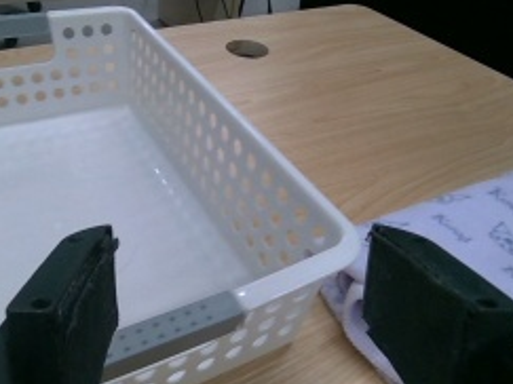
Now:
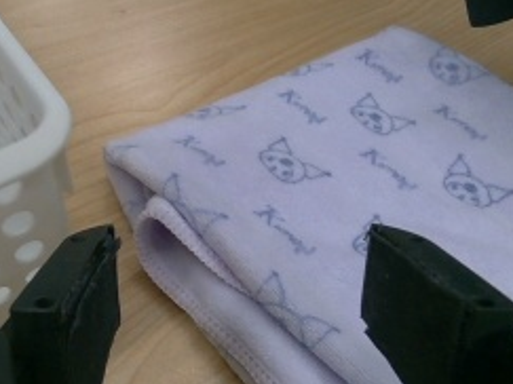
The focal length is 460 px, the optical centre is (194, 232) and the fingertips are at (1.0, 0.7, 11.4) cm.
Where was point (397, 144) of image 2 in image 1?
out of view
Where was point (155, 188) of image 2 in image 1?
[357, 278]
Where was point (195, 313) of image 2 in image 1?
[388, 370]
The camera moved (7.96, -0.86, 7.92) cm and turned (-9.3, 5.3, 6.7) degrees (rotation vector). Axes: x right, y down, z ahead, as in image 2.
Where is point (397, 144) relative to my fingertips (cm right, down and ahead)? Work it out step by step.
In image 1: out of view, so can't triangulate
Depth ~ 20.4 cm
Right of the camera = (x - centre x) * depth / focal length = (397 - 194) * 20.4 / 460 = 9.0 cm
Down from the camera = (y - centre y) * depth / focal length = (144 - 232) * 20.4 / 460 = -3.9 cm
From the fingertips = (right, down, depth) - fingertips = (9.0, -3.9, 20.4) - (1.0, 0.7, 11.4) = (8.0, -4.6, 9.0) cm
Between the fingers? no
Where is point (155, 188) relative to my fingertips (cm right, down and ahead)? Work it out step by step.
In image 1: (357, 278)
Lens distortion: small
With the camera's turn undone = (357, 278) rotated by (9.3, -5.3, -6.7) degrees = (310, 187)
Disparity in x = 310 - 155 = 155 px
Pixels from centre = 310 - 194 = 116 px
Depth = (focal length * move right - pixels from centre * move ahead) / disparity = (460 * 7.96 - 116 * 7.92) / 155 = (3661.6 - 918.72) / 155 = 2742.88 / 155 = 17.7 cm
Right of the camera = (x - centre x) * depth / focal length = (155 - 194) * 17.7 / 460 = -1.5 cm
Down from the camera = (y - centre y) * depth / focal length = (188 - 232) * 17.7 / 460 = -1.7 cm
From the fingertips = (right, down, depth) - fingertips = (-1.5, -1.7, 17.7) - (1.0, 0.7, 11.4) = (-2.5, -2.4, 6.3) cm
Between the fingers? no
